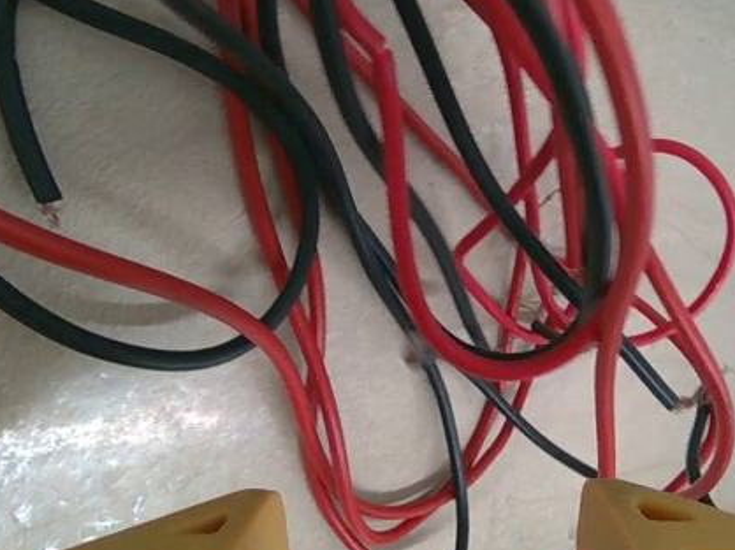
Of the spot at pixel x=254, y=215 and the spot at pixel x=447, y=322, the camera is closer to the spot at pixel x=254, y=215.
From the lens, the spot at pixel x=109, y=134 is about 10.1 centimeters away.
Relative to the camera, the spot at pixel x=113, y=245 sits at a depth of 10.6 centimeters.
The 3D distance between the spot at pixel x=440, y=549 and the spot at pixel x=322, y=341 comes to 8.8 centimeters.
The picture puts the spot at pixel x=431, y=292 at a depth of 15.8 centimeters.
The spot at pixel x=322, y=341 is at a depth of 13.7 centimeters.
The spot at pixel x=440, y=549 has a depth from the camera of 19.1 centimeters.
